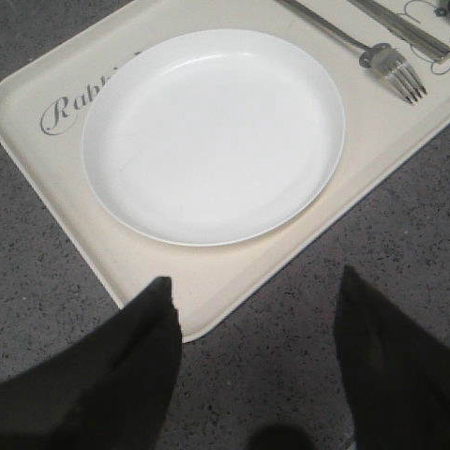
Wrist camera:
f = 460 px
The breadth of the white plate is about 0.184 metres.
The camera sees the fork at a depth of 0.340 metres.
